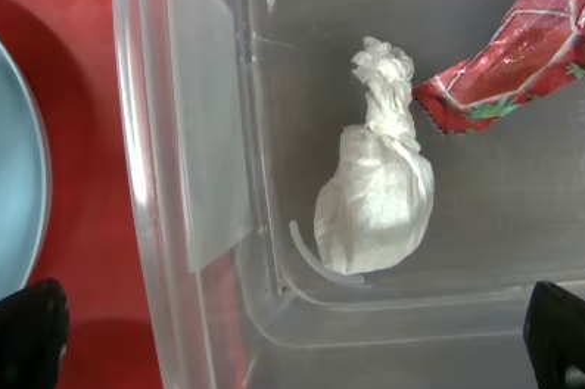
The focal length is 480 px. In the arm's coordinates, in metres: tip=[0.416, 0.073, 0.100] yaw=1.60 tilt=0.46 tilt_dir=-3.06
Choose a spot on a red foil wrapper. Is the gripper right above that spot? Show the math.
Red foil wrapper: at (581, 5)
Going straight down, the gripper lands at: (304, 219)
Gap right in the image ~ 0.106 m
Gap up in the image ~ 0.084 m
Image right, in the arm's axes = (cos(yaw), sin(yaw)) = (cos(1.60), sin(1.60)) = (-0.029, 1.000)
Image up, in the arm's axes = (-sin(yaw), cos(yaw)) = (-1.000, -0.029)
Move = gap right * image right + gap up * image up = 0.106 * (-0.029, 1.000) + 0.084 * (-1.000, -0.029) = (-0.087, 0.104) m
Goal = tip + move = (0.416, 0.073) + (-0.087, 0.104) = (0.329, 0.177) m
Distance to move = sqrt((-0.087)**2 + 0.104**2) = 0.136 m
Lined up (within 0.02 m)? 0.136 >= 0.02, so no
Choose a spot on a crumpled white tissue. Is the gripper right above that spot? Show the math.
Crumpled white tissue: at (377, 196)
Going straight down, the gripper lands at: (304, 219)
Gap right in the image ~ 0.025 m
Gap up in the image ~ 0.013 m
Image right, in the arm's axes = (cos(yaw), sin(yaw)) = (cos(1.60), sin(1.60)) = (-0.029, 1.000)
Image up, in the arm's axes = (-sin(yaw), cos(yaw)) = (-1.000, -0.029)
Move = gap right * image right + gap up * image up = 0.025 * (-0.029, 1.000) + 0.013 * (-1.000, -0.029) = (-0.014, 0.025) m
Goal = tip + move = (0.416, 0.073) + (-0.014, 0.025) = (0.402, 0.098) m
Distance to move = sqrt((-0.014)**2 + 0.025**2) = 0.029 m
Lined up (within 0.02 m)? 0.029 >= 0.02, so no
